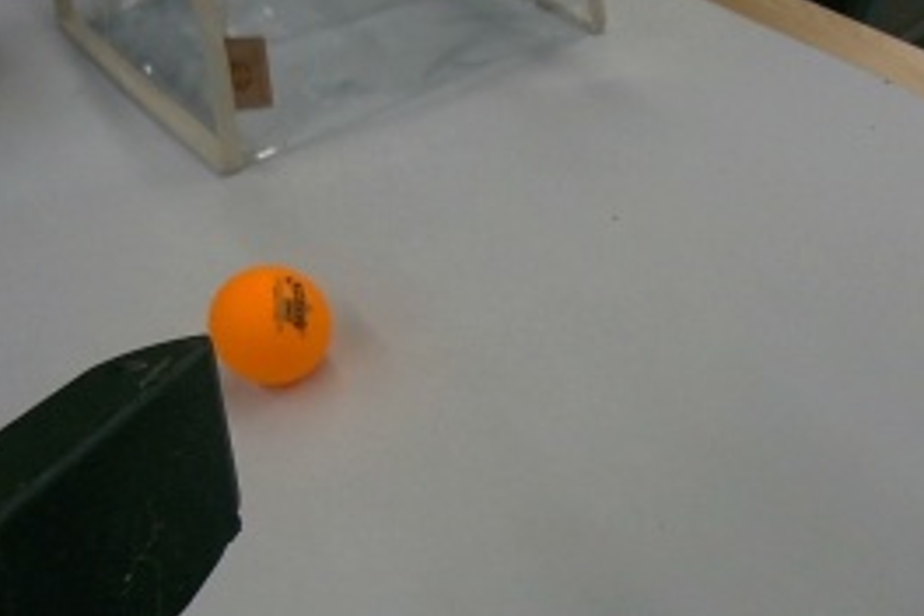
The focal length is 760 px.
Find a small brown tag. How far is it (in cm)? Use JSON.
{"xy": [246, 71], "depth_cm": 33.5}
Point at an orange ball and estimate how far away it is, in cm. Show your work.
Location: (271, 323)
Edge pixels: (211, 327), (330, 327)
Size in pixels = 330 - 211 = 119 px
Actual size ~ 3.8 cm
Depth = focal length * actual size / size in pixels = 760 * 3.8 / 119 = 24.3 cm
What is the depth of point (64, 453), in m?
0.062
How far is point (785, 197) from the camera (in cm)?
35.4
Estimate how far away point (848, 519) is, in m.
0.238
